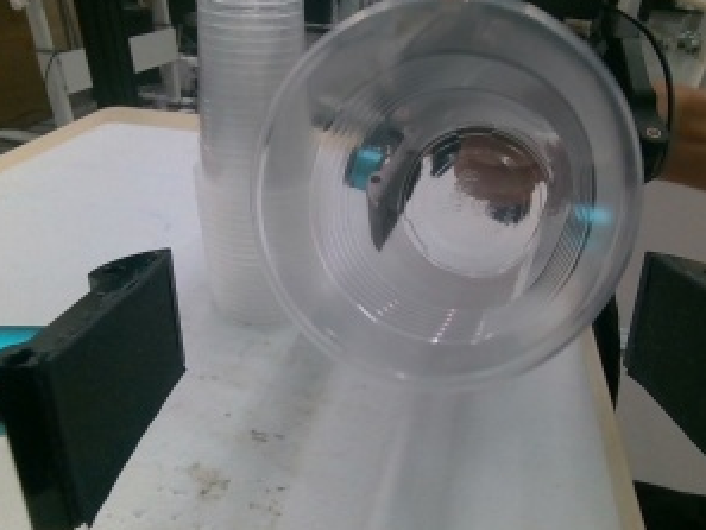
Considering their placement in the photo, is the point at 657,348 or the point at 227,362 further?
the point at 227,362

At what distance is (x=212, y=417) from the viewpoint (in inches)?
10.00

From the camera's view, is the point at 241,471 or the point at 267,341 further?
the point at 267,341

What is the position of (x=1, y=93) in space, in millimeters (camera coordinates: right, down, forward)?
(-1395, -679, 2044)

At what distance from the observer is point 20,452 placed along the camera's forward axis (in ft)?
0.214

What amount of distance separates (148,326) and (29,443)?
0.027 meters

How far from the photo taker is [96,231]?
15.63 inches

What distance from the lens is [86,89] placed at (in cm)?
191.2

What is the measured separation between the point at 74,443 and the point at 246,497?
0.169m

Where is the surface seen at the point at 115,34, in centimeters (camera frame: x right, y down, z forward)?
(-54.2, -52.6, 117.7)

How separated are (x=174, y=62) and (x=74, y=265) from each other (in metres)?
2.344

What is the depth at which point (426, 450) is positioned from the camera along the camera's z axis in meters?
0.245

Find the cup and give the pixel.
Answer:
(448, 184)

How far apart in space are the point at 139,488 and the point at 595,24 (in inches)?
10.57

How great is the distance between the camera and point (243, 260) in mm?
285

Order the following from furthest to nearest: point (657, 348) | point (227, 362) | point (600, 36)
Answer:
point (227, 362)
point (600, 36)
point (657, 348)

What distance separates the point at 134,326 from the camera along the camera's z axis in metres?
0.083

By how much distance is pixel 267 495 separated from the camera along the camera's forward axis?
0.724ft
